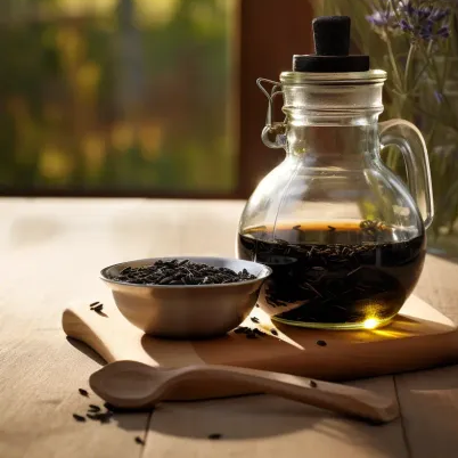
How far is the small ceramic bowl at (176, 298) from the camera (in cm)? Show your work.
Edge pixels: (101, 275), (269, 275)
Real span across the line of sight: about 9.7 cm
Apparent span = 269 - 101 = 168 px
Focal length: about 1460 px
Distance from the camera = focal length * real span / apparent span = 1460 * 9.7 / 168 = 84.3 cm
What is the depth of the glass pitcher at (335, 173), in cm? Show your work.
Edge pixels: (345, 15), (280, 322)
Real span across the line of sight: about 19.2 cm
Apparent span = sqrt((345 - 280)^2 + (322 - 15)^2) = 314 px
Distance from the camera = focal length * real span / apparent span = 1460 * 19.2 / 314 = 89.3 cm
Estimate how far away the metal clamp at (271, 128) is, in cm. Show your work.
Edge pixels: (269, 79), (275, 149)
Real span across the line of sight: about 4.5 cm
Apparent span = sqrt((275 - 269)^2 + (149 - 79)^2) = 70 px
Distance from the camera = focal length * real span / apparent span = 1460 * 4.5 / 70 = 93.9 cm
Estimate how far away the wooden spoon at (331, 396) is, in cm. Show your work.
Edge pixels: (88, 383), (388, 398)
Real span across the line of sight: about 15.7 cm
Apparent span = sqrt((388 - 88)^2 + (398 - 383)^2) = 300 px
Distance from the camera = focal length * real span / apparent span = 1460 * 15.7 / 300 = 76.4 cm
